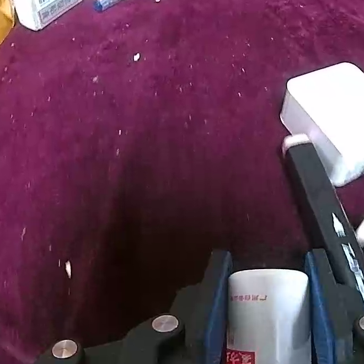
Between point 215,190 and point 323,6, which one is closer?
point 215,190

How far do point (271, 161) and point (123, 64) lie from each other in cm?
10.6

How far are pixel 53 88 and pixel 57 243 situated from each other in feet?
0.320

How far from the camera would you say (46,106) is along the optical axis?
182 millimetres

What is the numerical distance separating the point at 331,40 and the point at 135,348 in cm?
21.0

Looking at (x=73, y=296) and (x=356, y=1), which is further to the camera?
(x=356, y=1)

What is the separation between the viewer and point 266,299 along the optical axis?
0.095 m

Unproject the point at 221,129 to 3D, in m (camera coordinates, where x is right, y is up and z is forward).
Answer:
(0.018, 0.025, 0.162)

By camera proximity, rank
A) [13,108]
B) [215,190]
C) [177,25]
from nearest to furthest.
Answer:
[215,190] → [13,108] → [177,25]

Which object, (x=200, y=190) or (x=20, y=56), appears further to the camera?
(x=20, y=56)

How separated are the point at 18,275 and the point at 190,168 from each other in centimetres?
9.2

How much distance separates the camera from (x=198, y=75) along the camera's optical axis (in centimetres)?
18.3

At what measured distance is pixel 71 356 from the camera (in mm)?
72

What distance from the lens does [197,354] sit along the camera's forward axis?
0.073m

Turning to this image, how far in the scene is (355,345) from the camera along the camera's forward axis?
0.219 feet

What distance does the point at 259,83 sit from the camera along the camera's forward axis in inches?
6.96

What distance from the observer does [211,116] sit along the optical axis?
6.56 inches

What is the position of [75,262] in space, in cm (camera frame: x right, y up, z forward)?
(-4.6, -3.3, 13.5)

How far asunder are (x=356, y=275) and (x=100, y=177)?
0.115m

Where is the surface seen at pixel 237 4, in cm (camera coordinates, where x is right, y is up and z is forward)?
(3.4, 12.8, 22.0)

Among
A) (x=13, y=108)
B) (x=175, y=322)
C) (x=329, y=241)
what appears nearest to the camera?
(x=175, y=322)

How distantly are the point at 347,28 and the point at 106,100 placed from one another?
0.170 meters

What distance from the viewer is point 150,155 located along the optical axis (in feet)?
0.517
